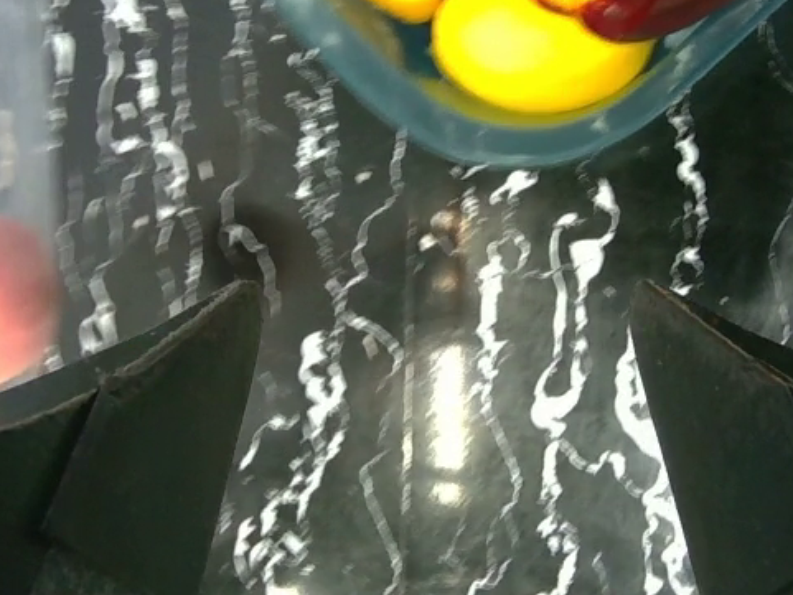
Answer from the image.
Input: If you covered the left half of this photo with your hand, would most of the teal tray at pixel (577, 132) still be visible?
Output: Yes
Input: In which direction, right or left, would the yellow fruit at pixel (530, 40) travel across the frame if it were taken away from the middle?
Output: Right
